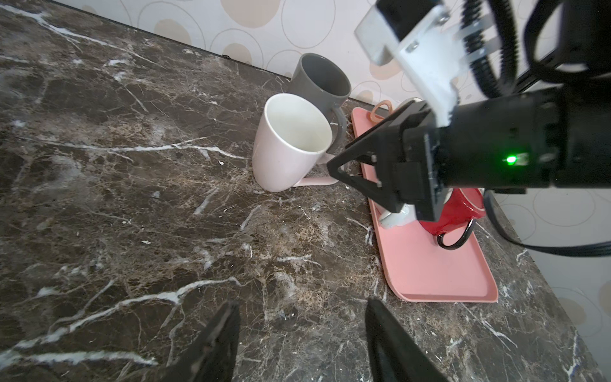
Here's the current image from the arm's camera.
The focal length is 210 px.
To reach the red mug at <463, 208>, does the grey mug at <317, 73> need to go left or right, judging by the image? Answer: right
To keep away from the pink tray at <433, 273>, should the gripper head left or head right? Answer: left
Direction in the image for moving the red mug at <463, 208> to the pink tray at <433, 273>? Answer up or down. Answer: down
The grey mug at <317, 73> won't move. To reach it, does the red mug at <463, 208> go up or down in the image? Answer: up
